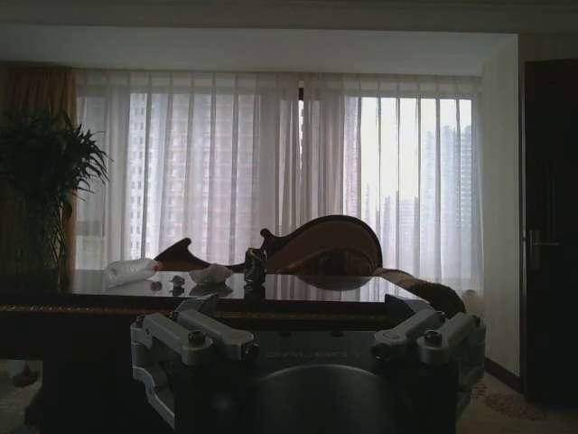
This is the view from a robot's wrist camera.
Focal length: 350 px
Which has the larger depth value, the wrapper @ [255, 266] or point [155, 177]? point [155, 177]
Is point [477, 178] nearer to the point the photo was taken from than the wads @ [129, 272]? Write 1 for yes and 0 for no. 0
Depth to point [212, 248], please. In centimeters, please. 294 centimeters
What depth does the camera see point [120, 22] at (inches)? 83 inches
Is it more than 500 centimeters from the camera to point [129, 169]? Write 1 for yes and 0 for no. 0
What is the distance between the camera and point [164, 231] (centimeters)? 295 centimeters
